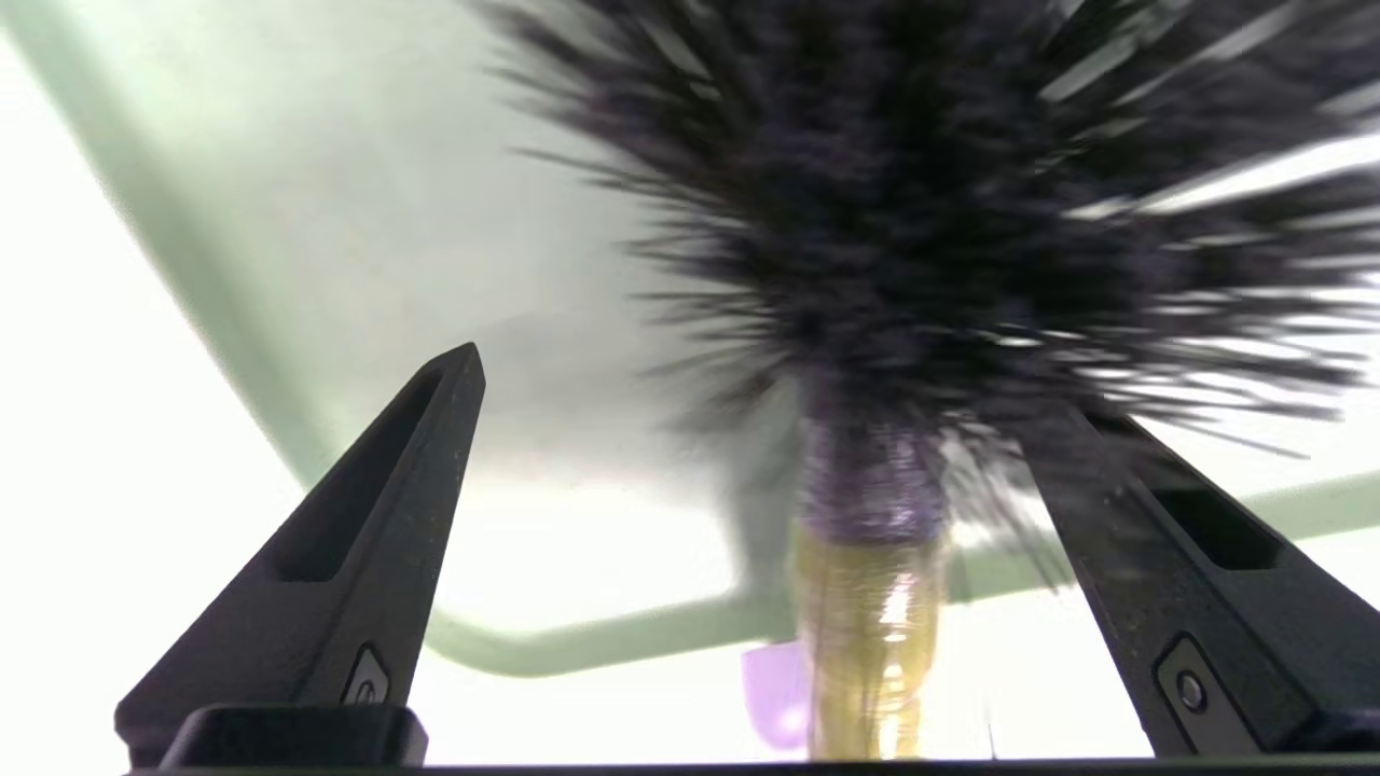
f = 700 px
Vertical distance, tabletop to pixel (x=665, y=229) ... 0.0 cm
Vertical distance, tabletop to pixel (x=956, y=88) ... 1.6 cm
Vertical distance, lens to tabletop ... 13.3 cm
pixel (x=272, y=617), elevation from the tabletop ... 8.2 cm
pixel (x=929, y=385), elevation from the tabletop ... 2.6 cm
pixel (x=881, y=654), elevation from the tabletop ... 3.8 cm
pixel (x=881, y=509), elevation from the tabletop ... 3.6 cm
